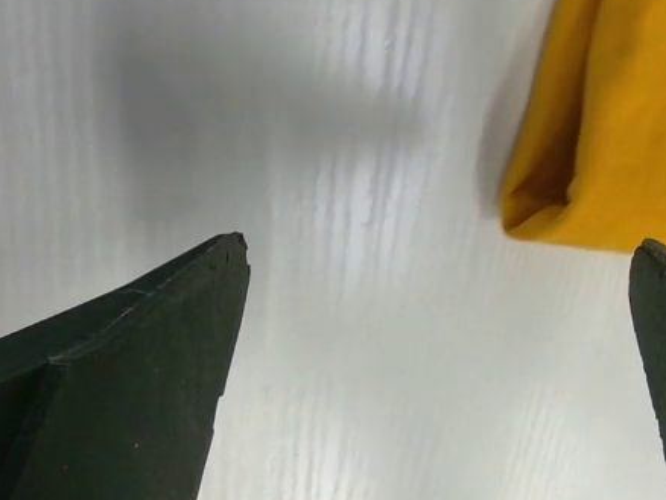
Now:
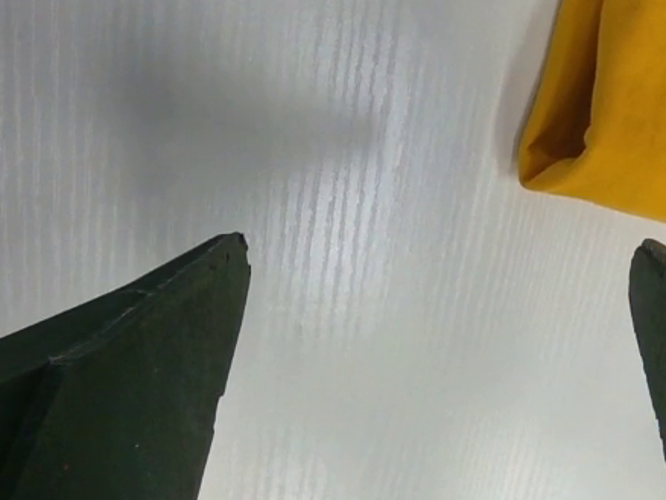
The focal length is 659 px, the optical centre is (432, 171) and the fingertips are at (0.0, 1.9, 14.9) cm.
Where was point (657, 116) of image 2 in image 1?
[651, 158]
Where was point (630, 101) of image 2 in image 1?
[620, 149]
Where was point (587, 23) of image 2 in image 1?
[574, 65]
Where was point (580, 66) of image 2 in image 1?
[565, 113]
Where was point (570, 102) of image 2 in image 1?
[557, 145]
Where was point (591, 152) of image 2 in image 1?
[578, 206]
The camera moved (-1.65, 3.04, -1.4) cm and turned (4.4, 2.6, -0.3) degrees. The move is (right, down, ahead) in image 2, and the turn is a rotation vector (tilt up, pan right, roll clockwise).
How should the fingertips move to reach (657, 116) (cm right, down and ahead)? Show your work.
Match in image 1: (651, 158)
Lens distortion: small
Corrected for the turn = (651, 158) rotated by (-4.4, -2.6, 0.3) degrees = (618, 210)
Disparity in y = 210 - 116 = 94 px
Pixels from centre = 210 - 171 = 39 px
Depth = (focal length * move down - pixels from centre * move ahead) / disparity = (659 * 3.04 - 39 * (-1.4)) / 94 = (2003.36 - (-54.6)) / 94 = 2057.96 / 94 = 21.9 cm
Right of the camera = (x - centre x) * depth / focal length = (657 - 432) * 21.9 / 659 = 7.5 cm
Down from the camera = (y - centre y) * depth / focal length = (116 - 171) * 21.9 / 659 = -1.8 cm
From the fingertips = (right, down, depth) - fingertips = (7.5, -1.8, 21.9) - (0.0, 1.9, 14.9) = (7.5, -3.7, 7.0) cm
Between the fingers? no
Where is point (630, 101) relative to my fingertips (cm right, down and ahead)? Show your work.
Match in image 1: (620, 149)
Lens distortion: small
Corrected for the turn = (620, 149) rotated by (-4.4, -2.6, 0.3) degrees = (588, 200)
Disparity in y = 200 - 101 = 99 px
Pixels from centre = 200 - 171 = 29 px
Depth = (focal length * move down - pixels from centre * move ahead) / disparity = (659 * 3.04 - 29 * (-1.4)) / 99 = (2003.36 - (-40.6)) / 99 = 2043.96 / 99 = 20.6 cm
Right of the camera = (x - centre x) * depth / focal length = (630 - 432) * 20.6 / 659 = 6.2 cm
Down from the camera = (y - centre y) * depth / focal length = (101 - 171) * 20.6 / 659 = -2.2 cm
From the fingertips = (right, down, depth) - fingertips = (6.2, -2.2, 20.6) - (0.0, 1.9, 14.9) = (6.2, -4.1, 5.7) cm
Between the fingers? no
